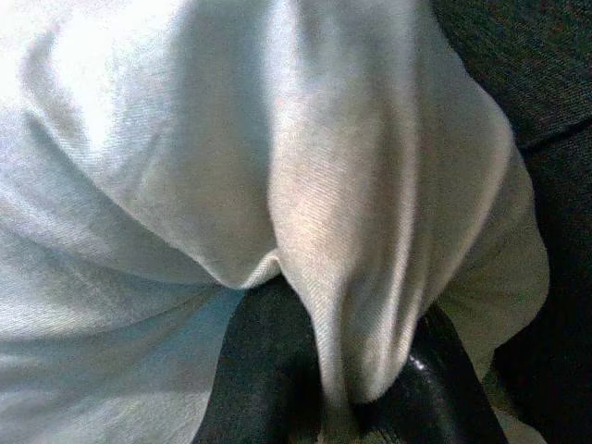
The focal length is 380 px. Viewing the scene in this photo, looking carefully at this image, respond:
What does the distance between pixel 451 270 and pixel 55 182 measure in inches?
2.78

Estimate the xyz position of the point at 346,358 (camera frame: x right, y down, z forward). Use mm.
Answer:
(8, 23, 61)

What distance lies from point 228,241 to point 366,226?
0.95 inches

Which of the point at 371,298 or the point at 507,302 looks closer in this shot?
the point at 371,298

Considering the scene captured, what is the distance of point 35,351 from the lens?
0.272ft

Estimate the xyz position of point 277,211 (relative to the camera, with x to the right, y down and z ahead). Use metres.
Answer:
(-0.003, -0.001, 0.061)

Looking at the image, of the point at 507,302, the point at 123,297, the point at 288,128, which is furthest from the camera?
the point at 507,302

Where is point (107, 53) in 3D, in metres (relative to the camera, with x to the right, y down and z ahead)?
(-0.031, -0.028, 0.062)

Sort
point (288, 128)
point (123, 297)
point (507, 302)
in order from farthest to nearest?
point (507, 302)
point (123, 297)
point (288, 128)

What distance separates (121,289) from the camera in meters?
0.079

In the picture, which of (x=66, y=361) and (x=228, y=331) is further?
(x=66, y=361)

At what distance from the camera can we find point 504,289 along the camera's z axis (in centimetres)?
11.3

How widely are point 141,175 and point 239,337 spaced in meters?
0.031

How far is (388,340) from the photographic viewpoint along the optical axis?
0.195 feet

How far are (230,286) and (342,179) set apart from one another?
1.17 inches

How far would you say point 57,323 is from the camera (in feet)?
0.261

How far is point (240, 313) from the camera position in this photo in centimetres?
6.5

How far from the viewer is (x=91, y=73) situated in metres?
0.062

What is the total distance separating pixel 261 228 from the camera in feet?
0.216

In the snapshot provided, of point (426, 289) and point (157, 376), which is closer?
point (426, 289)

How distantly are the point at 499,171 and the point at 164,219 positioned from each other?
0.067 m

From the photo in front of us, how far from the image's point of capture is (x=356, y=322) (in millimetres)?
61
